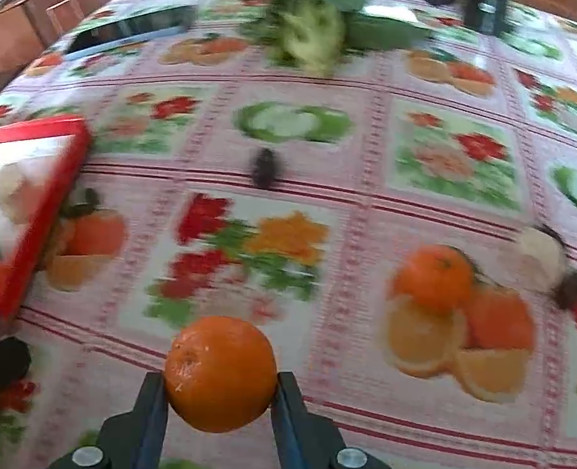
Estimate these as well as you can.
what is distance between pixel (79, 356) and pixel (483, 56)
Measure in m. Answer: 0.437
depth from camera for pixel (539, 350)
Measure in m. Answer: 0.169
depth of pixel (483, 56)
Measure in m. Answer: 0.341
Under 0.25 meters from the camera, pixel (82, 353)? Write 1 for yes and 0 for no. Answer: 1
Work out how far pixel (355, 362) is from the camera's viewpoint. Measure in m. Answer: 0.173
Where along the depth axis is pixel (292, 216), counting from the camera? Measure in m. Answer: 0.225
